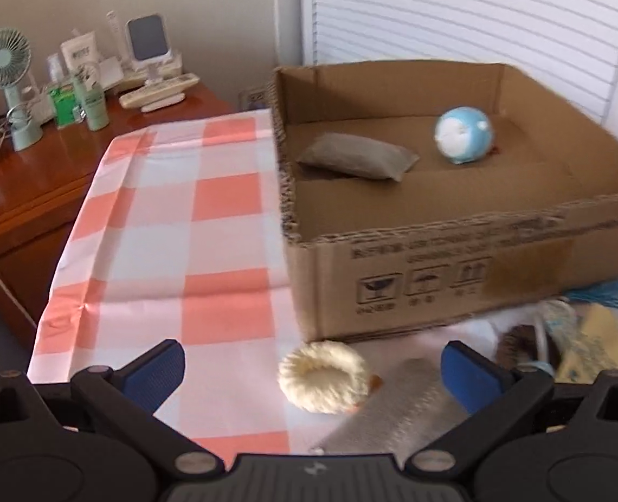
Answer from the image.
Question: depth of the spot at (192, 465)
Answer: The spot at (192, 465) sits about 5.9 cm away.

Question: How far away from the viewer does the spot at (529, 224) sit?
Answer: I'd estimate 17.4 cm.

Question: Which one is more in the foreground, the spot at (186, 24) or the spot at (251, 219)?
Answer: The spot at (251, 219), by the look of it.

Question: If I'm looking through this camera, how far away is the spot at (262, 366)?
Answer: Close to 21.1 cm.

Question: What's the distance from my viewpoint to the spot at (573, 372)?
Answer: I'd estimate 15.7 cm.

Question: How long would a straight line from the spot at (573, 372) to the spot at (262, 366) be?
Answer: Around 16.1 cm, point to point.

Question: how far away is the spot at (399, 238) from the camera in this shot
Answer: It's about 16.6 cm away.

